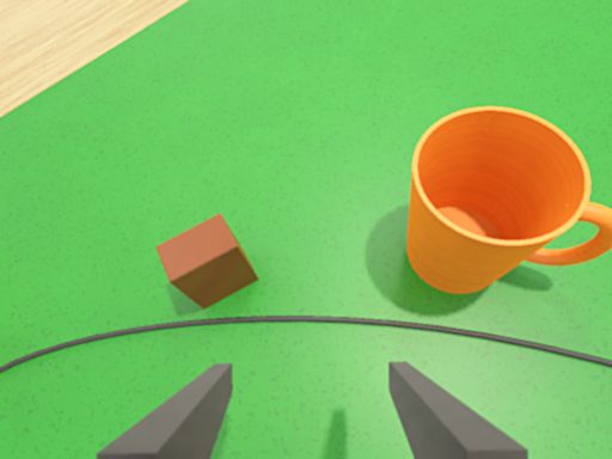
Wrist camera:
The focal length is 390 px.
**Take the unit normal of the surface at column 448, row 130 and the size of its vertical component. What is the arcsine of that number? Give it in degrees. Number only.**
4

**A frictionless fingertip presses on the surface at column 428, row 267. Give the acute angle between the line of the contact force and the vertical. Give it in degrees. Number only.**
85

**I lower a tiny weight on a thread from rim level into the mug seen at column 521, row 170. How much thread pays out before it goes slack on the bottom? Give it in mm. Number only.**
93

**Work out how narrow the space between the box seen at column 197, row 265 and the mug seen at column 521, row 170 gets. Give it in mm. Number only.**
104

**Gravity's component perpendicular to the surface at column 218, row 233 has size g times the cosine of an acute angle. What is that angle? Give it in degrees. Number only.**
0

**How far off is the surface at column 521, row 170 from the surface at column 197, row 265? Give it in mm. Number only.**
201

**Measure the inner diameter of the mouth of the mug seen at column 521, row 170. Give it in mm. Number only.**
79

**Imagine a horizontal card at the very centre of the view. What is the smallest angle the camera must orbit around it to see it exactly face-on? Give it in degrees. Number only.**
27

